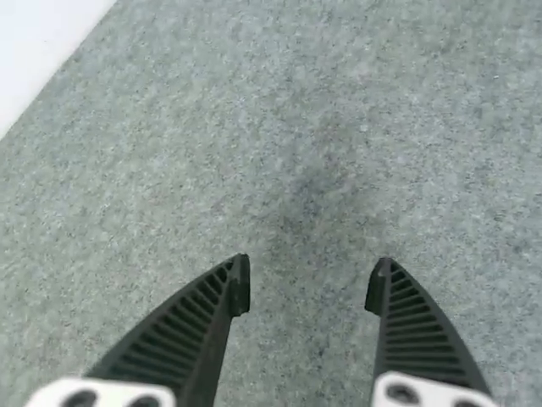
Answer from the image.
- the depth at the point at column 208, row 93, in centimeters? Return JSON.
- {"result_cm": 31.3}
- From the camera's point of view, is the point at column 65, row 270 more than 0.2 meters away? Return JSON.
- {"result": true}
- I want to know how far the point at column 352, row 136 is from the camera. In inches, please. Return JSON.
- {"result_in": 10.3}
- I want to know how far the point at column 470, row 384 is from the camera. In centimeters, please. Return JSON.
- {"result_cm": 7.7}
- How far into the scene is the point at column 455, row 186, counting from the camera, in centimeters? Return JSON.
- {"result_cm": 23.0}
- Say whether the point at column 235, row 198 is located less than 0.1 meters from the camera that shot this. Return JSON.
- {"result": false}
